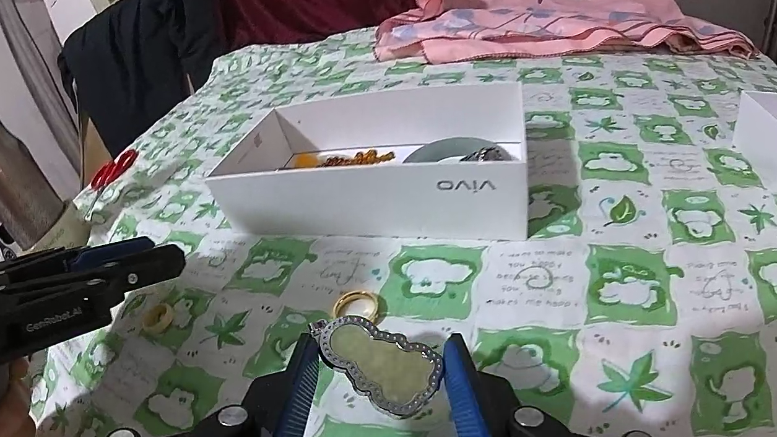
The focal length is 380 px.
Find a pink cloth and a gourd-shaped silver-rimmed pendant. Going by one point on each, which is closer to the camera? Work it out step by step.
Pink cloth: at (652, 23), depth ≈ 30.8 cm
Gourd-shaped silver-rimmed pendant: at (398, 372), depth ≈ 11.9 cm
Depths: 11.9 < 30.8
Answer: gourd-shaped silver-rimmed pendant
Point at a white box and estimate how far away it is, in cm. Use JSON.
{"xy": [429, 199], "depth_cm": 17.8}
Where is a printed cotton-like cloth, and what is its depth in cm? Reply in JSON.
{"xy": [666, 299], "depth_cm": 12.9}
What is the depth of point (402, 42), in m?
0.432
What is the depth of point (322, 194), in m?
0.196
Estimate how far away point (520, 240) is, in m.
0.178
